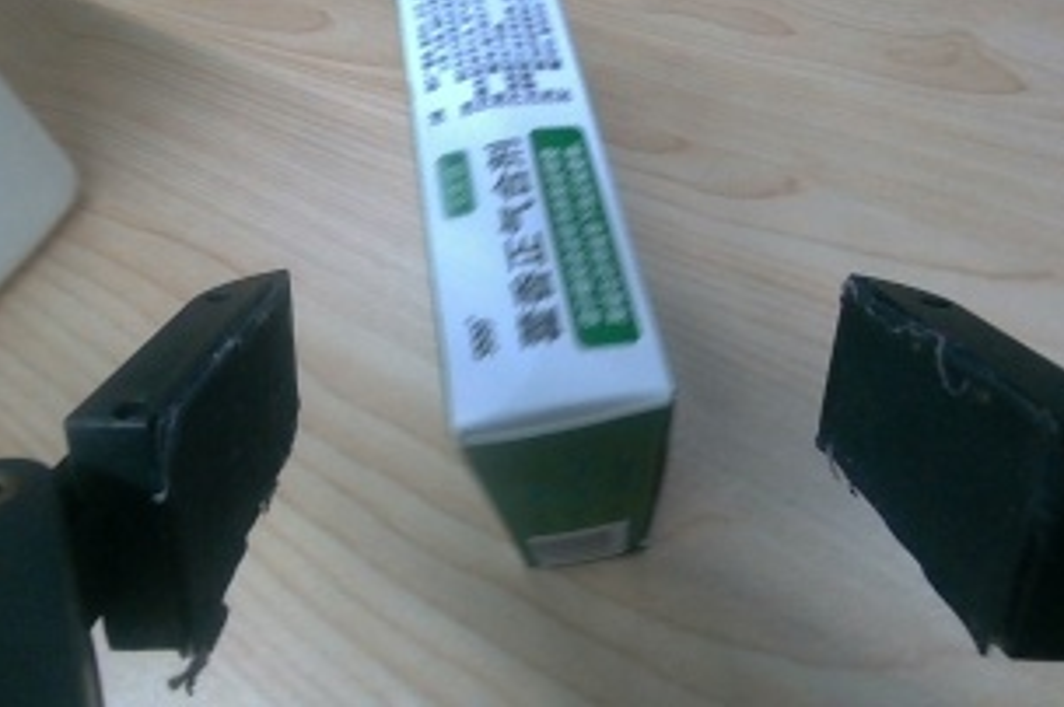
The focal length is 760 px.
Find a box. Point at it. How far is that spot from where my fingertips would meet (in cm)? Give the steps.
Where the fingertips would meet: at (544, 344), depth ≈ 11.2 cm
Box: at (544, 323), depth ≈ 9.4 cm
Forward = object depth - fingertip depth = 9.4 - 11.2 = -1.8 cm
Right of the fingertips ≈ -0.1 cm
Down from the fingertips ≈ -0.4 cm
Total distance = √(forward² + right² + down²) = √((-1.8)² + (-0.1)² + (-0.4)²) = 1.8 cm
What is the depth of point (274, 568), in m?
0.172
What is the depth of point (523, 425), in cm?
9.0
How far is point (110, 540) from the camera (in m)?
0.068
